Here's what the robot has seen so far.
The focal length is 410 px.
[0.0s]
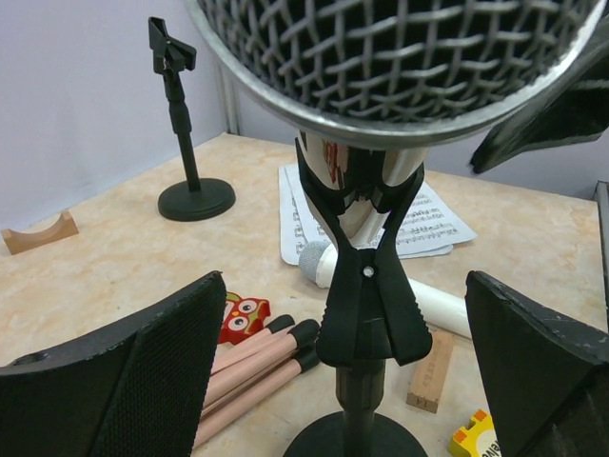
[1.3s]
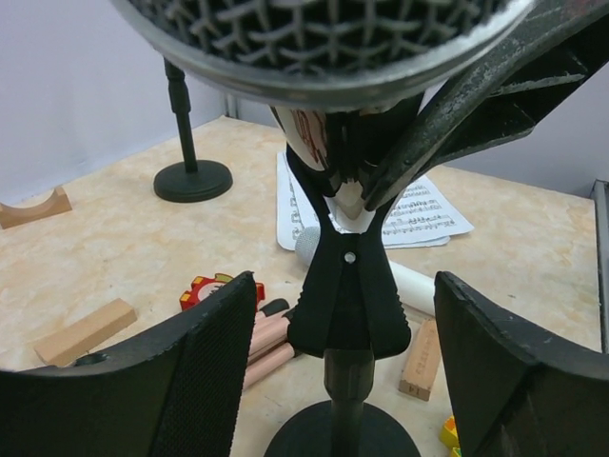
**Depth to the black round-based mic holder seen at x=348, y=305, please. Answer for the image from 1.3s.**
Around 14.3 cm.

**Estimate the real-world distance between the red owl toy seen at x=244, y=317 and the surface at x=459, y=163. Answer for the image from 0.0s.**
The distance is about 49.5 cm.

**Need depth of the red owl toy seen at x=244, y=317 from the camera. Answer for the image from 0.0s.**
Roughly 39.5 cm from the viewpoint.

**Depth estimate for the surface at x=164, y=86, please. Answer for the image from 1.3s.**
Looks like 77.7 cm.

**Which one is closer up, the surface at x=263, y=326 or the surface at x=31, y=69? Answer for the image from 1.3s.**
The surface at x=263, y=326 sits closer.

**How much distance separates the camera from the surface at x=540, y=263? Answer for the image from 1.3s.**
About 45.6 cm from the camera.

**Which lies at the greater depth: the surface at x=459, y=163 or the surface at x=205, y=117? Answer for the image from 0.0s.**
The surface at x=205, y=117 is further away.

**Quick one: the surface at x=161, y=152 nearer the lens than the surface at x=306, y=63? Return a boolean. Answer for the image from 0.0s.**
False

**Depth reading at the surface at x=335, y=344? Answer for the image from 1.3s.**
The camera is 14.6 cm from the surface at x=335, y=344.

